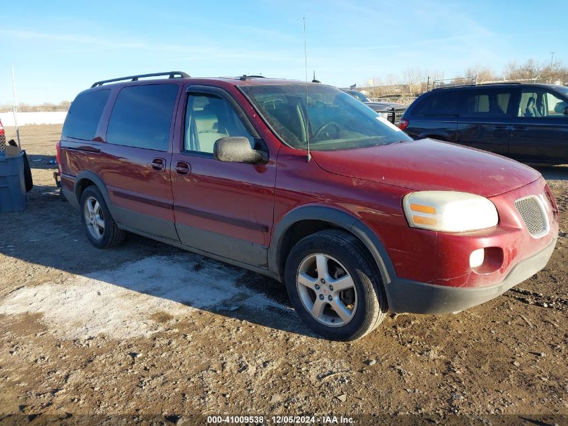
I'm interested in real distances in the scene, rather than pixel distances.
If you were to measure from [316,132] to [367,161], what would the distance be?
0.69m

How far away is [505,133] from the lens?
8645mm

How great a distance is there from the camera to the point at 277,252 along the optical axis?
3.51m

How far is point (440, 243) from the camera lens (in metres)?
2.69

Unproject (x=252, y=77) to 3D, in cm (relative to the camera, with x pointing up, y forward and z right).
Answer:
(132, 458, -30)

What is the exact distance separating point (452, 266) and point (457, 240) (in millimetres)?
153

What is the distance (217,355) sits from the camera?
3155mm

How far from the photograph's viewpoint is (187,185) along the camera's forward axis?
4024 mm

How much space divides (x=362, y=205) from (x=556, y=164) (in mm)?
7043

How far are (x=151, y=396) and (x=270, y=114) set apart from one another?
2.19 meters

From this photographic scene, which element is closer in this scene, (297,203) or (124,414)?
(124,414)

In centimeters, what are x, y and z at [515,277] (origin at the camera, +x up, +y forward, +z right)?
(-40, 291, 143)

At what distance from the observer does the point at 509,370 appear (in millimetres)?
2858

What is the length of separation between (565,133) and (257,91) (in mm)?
6689

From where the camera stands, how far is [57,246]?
562 centimetres

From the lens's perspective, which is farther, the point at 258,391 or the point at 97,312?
the point at 97,312

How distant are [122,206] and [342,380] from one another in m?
3.10

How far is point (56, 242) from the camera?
19.0ft

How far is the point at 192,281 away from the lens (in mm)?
4372

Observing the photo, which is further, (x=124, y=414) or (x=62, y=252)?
(x=62, y=252)

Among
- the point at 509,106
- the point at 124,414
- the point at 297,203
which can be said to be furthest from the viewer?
the point at 509,106

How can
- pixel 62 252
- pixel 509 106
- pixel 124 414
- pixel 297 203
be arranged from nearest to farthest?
pixel 124 414, pixel 297 203, pixel 62 252, pixel 509 106

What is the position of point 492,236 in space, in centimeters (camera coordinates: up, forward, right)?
(-14, 273, 120)
